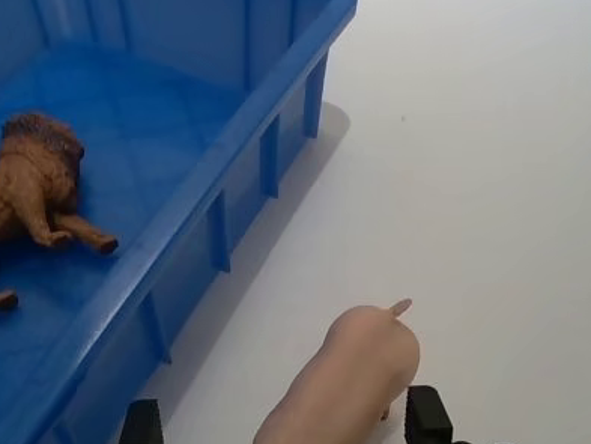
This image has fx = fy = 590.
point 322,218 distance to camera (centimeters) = 27
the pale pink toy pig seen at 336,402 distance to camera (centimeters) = 16
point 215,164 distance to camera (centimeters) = 19
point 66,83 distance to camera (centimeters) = 32
